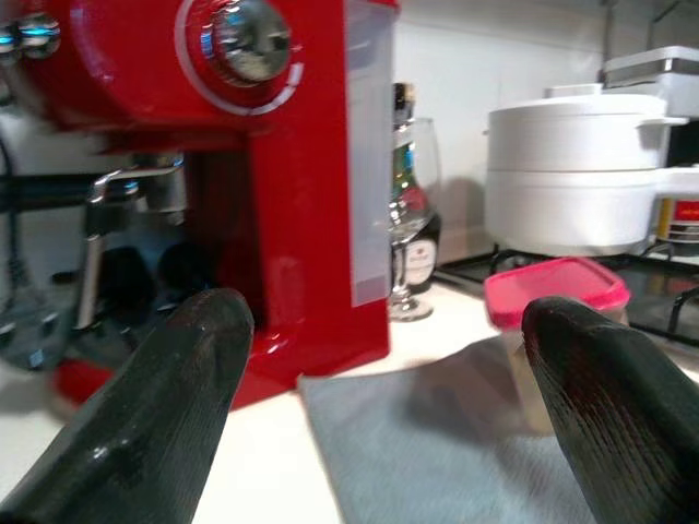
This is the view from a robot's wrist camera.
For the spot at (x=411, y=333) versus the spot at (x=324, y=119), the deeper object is the spot at (x=411, y=333).
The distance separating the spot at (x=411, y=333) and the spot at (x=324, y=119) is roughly 22.1 cm.
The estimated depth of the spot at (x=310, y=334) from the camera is 32.6 cm.
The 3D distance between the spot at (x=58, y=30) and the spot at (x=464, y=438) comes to 29.9 cm.
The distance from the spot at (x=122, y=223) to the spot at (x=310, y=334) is 14.5 cm.
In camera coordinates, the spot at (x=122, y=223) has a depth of 26.6 cm.
